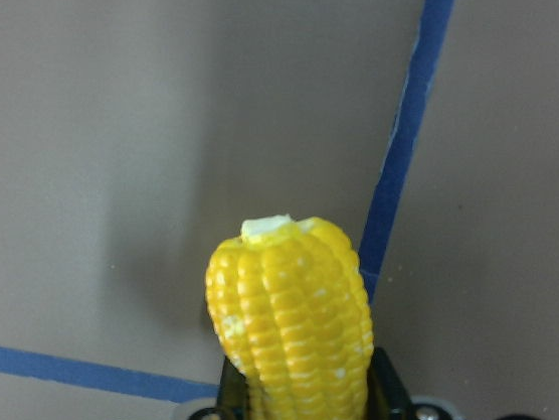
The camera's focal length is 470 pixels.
[request] What distance separates the point at (331, 263) from the camera (centimeters)? Tell me briefly.
[reply] Maybe 13.0 centimetres.
[request] Distance of the point at (310, 208) from the lens (centimeters)? Tell me briefly.
[reply] 17.3 centimetres.
[request] How far does the point at (457, 101) lie from the point of view of this shot (centimeters)? Tell me briefly.
[reply] Looks like 17.2 centimetres.
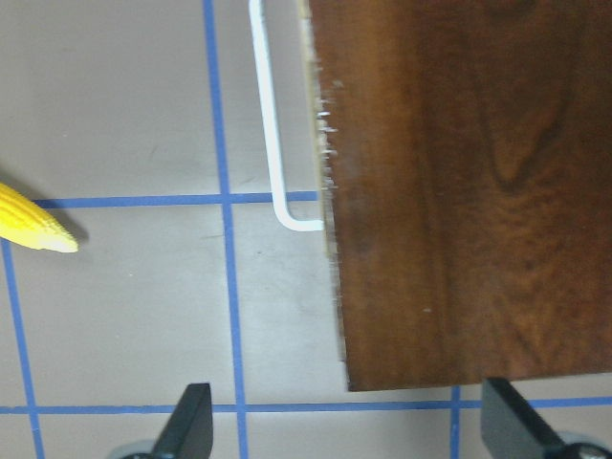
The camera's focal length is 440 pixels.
[request] What distance separates the point at (216, 148) from the camera (centimeters)? Tell me briefly.
[reply] Maybe 45.6 centimetres.
[request] Distance of the point at (501, 87) from the lens (centimeters)? Tell me briefly.
[reply] 23.8 centimetres.
[request] How far does the point at (563, 297) lie from the point of view of this shot (centimeters)? Tell me briefly.
[reply] Looks like 26.0 centimetres.
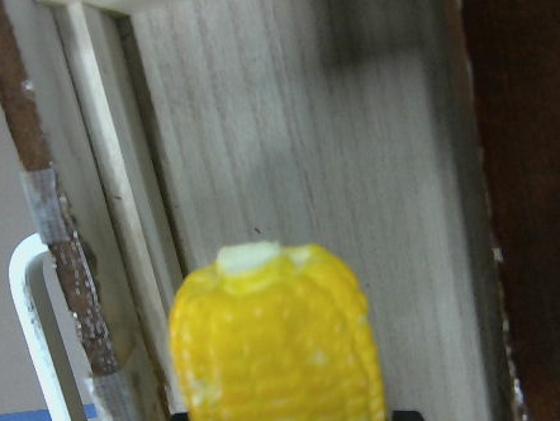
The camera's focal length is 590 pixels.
[request] What distance separates the point at (8, 393) from the camera (centimeters)? Tell me briefly.
[reply] Maybe 37.2 centimetres.
[request] Distance of the point at (165, 299) from the lens (centimeters)? Tell me briefly.
[reply] 20.0 centimetres.
[request] How far does the point at (375, 188) lie from the point of view of this shot (centimeters)? Tell me briefly.
[reply] Looks like 23.3 centimetres.
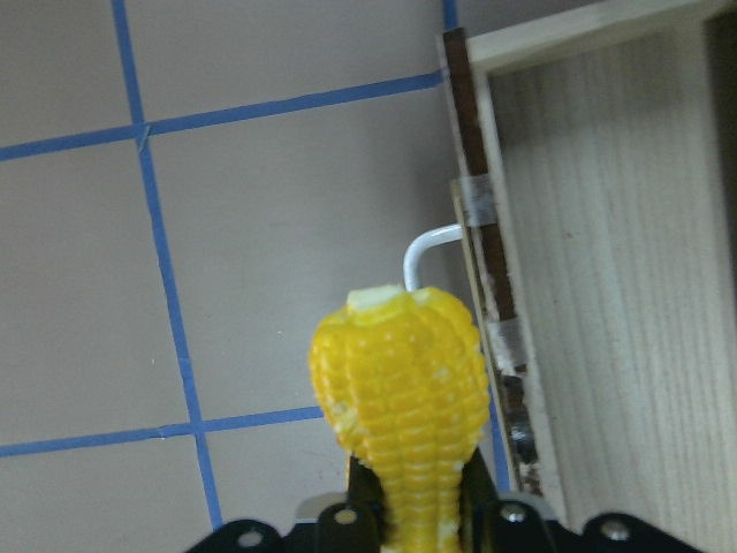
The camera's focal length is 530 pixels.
[request] What distance separates the point at (678, 468) from the camera (centimeters)? Tell me briefly.
[reply] Maybe 35.6 centimetres.
[request] Distance of the point at (154, 80) from the lens (centimeters)? Tell me briefly.
[reply] 41.3 centimetres.
[request] How far does the point at (617, 174) lie from the point of view of this shot (centimeters)? Tell me briefly.
[reply] Looks like 29.5 centimetres.
